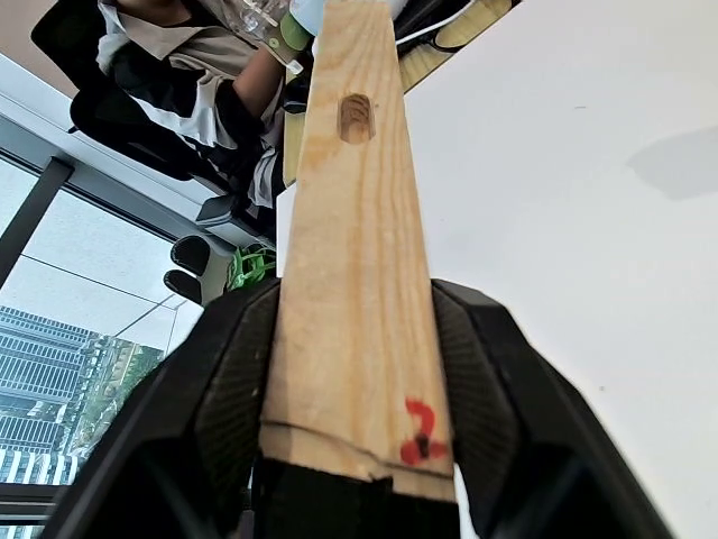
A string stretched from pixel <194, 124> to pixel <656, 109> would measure 88 centimetres.
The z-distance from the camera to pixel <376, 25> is 15 centimetres.
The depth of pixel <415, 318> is 8 centimetres.
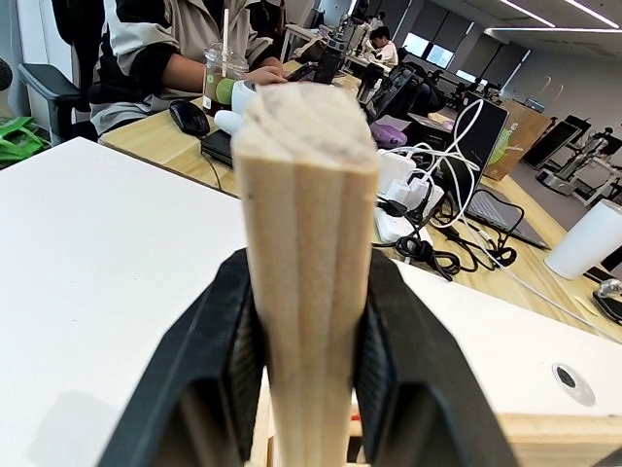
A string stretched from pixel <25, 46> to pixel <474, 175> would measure 176 centimetres.
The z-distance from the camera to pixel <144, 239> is 32 centimetres.
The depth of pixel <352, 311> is 6 centimetres.
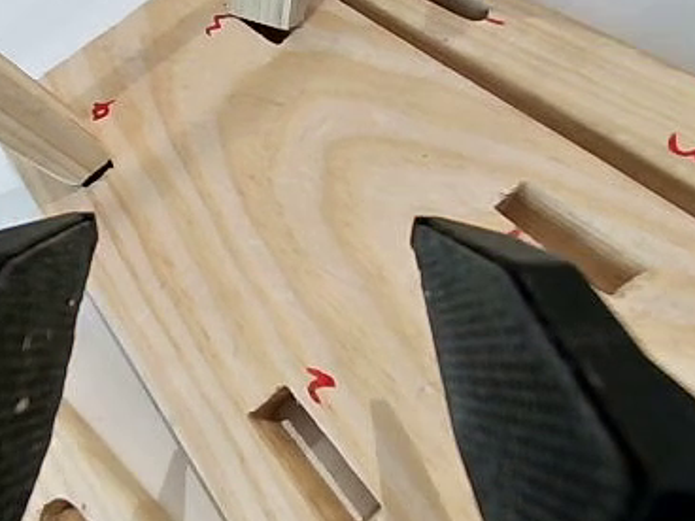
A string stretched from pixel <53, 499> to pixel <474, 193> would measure 15 centimetres.
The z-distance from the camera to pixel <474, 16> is 21 centimetres.
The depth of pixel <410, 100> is 19 centimetres.
